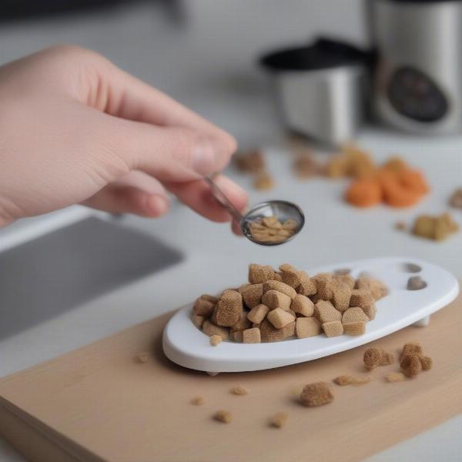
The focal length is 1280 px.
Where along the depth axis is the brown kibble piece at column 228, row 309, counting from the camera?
0.787 meters

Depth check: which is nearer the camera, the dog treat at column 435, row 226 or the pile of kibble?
the pile of kibble

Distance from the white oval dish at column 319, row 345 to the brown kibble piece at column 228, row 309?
0.062 meters

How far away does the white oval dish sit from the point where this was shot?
0.770 meters

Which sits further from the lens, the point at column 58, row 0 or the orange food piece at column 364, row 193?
the point at column 58, row 0

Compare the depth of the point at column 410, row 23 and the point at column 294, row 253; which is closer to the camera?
the point at column 294, row 253

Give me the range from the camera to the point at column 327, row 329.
0.775 meters

